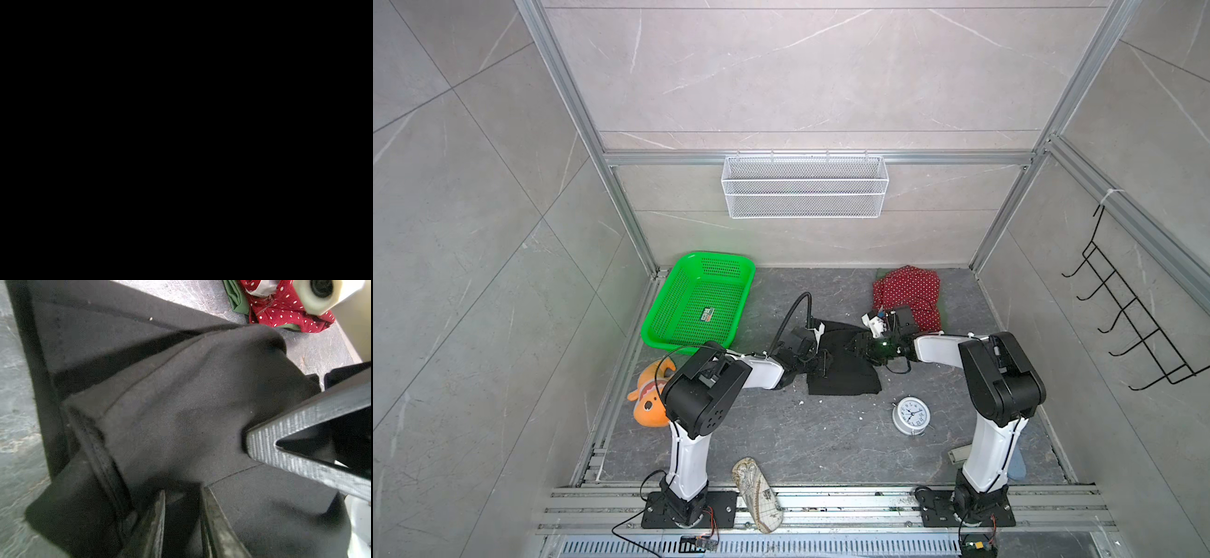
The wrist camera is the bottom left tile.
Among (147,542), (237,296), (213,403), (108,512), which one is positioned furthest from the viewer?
(237,296)

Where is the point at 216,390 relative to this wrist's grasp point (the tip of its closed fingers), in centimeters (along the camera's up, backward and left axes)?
(6.6, -1.1, -2.3)

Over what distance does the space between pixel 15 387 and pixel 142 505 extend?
0.301 ft

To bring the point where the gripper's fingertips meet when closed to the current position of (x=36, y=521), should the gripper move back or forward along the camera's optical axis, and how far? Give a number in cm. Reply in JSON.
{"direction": "back", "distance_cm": 2.4}

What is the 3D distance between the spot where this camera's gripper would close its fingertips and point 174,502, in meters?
0.006

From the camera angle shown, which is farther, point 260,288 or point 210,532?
point 260,288

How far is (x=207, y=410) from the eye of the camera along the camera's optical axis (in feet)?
0.344

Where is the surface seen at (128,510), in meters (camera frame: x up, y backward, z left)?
(-0.049, -0.090, 0.033)

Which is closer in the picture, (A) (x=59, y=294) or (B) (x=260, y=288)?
(A) (x=59, y=294)

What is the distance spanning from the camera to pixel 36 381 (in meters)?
0.084

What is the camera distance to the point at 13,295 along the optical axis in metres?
0.084

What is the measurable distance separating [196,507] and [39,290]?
156 millimetres

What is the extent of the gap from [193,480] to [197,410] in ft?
0.143

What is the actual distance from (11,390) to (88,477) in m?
0.058

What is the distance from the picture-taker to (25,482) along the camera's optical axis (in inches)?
2.97

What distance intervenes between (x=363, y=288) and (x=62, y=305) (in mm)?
165

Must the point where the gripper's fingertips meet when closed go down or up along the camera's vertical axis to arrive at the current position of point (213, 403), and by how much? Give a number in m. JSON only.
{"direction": "up", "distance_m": 0.057}

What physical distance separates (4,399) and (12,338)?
0.033 metres

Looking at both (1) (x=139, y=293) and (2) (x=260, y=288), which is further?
(2) (x=260, y=288)

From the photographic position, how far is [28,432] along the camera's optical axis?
0.260 ft

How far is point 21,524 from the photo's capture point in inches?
2.84

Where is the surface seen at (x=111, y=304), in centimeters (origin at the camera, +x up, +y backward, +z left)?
(6.9, -9.6, 4.8)

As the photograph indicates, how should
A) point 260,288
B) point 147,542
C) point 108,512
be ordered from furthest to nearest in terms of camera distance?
point 260,288 → point 108,512 → point 147,542

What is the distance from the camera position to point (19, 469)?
75mm

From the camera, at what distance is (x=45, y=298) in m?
0.087

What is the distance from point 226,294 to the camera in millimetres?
190

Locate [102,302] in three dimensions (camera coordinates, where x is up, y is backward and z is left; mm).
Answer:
(69, -94, 52)
